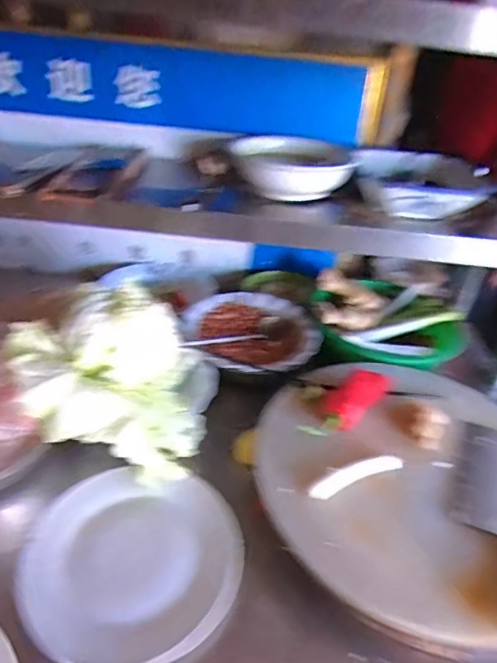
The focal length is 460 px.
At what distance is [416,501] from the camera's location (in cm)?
55.6

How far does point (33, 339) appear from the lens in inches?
24.24

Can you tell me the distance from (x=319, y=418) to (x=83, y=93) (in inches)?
39.16

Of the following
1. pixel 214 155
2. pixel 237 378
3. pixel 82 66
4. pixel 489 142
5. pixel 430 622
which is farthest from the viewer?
pixel 489 142

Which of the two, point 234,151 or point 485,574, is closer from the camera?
point 485,574

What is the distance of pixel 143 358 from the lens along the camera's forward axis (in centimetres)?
64.8

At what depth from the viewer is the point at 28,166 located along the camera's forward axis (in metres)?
1.007

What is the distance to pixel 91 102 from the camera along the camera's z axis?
118.7cm

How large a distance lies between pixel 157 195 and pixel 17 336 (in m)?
0.468

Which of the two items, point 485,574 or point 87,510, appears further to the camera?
point 87,510

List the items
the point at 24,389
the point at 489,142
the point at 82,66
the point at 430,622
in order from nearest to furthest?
the point at 430,622 → the point at 24,389 → the point at 82,66 → the point at 489,142

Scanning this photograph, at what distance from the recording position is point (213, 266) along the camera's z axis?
1114mm

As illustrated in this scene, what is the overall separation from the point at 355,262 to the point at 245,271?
0.266m

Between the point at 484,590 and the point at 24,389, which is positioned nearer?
the point at 484,590

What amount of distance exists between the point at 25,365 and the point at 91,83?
0.848 meters

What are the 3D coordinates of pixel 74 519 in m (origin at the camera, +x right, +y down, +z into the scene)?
(-0.226, 0.244, 0.594)

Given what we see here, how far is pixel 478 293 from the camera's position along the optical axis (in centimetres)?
110.9

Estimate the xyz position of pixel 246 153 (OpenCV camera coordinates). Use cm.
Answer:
(-0.4, -33.8, 87.0)

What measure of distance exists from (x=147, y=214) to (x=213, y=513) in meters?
0.629

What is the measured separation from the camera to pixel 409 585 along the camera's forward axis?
486 millimetres

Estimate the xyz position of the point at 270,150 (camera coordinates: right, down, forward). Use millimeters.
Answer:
(44, -355, 897)

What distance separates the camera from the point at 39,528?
0.586 m

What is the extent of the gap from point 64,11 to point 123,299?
0.551 m
